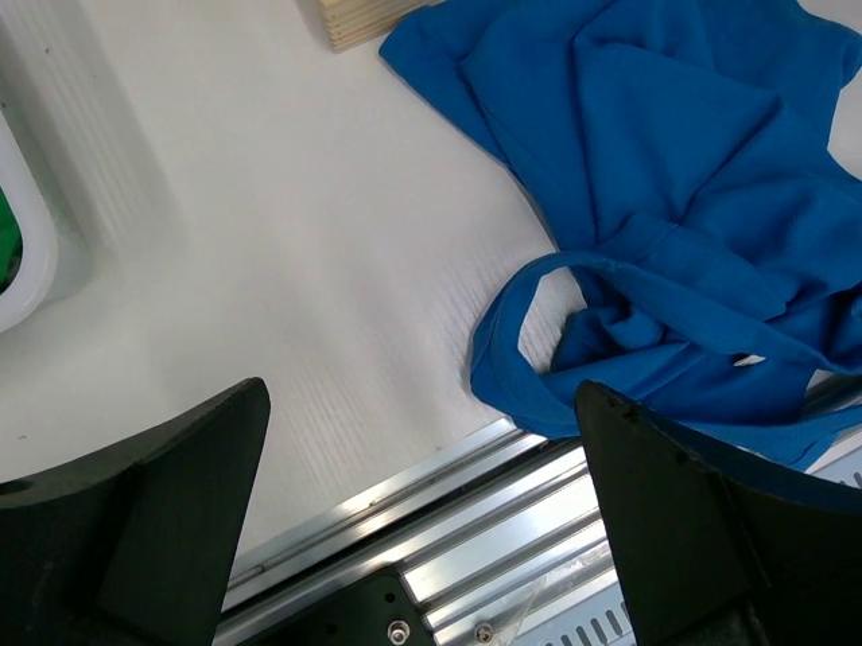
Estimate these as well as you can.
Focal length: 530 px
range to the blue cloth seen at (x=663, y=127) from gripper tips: 263 mm
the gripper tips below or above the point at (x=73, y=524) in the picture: above
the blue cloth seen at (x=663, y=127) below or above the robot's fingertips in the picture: above
